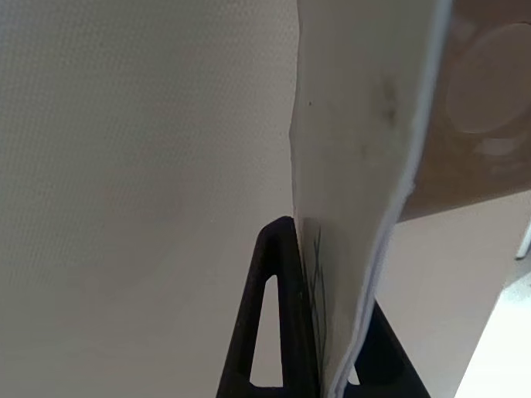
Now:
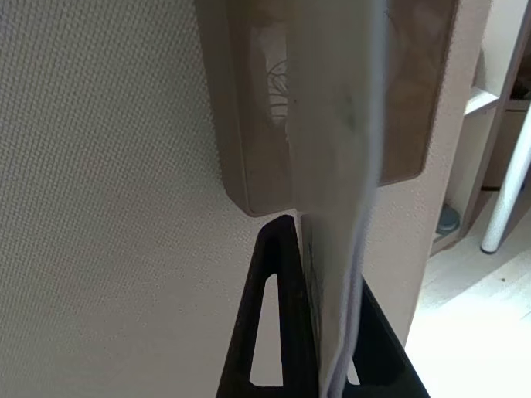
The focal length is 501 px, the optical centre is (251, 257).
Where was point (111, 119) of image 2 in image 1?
[259, 140]
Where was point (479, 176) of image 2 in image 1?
hidden
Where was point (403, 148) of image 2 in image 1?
[523, 167]
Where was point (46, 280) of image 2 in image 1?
[170, 292]
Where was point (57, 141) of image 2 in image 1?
[208, 161]
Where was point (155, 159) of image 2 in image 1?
[290, 177]
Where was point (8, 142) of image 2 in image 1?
[165, 162]
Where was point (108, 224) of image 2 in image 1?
[236, 238]
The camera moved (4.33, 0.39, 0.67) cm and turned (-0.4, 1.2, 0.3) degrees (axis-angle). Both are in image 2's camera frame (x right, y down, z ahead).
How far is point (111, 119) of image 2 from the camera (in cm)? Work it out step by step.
Same point in image 1: (259, 140)
Lens distortion: small
With the camera's turn undone = (259, 140) rotated by (0.4, -1.2, -0.3) degrees = (248, 136)
Parallax in x = 248 − 111 = 137 px
Pixels from centre = 248 − 251 = -3 px
Depth = (focal length × move right − pixels from centre × move ahead) / parallax = (501 × 4.33 − (-3) × 0.67) / 137 = (2169.33 − (-2.01)) / 137 = 2171.34 / 137 = 15.8 cm
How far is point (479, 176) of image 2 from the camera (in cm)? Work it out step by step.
Same point in image 1: hidden, so can't triangulate
Depth by eye ≈ 115.2 cm
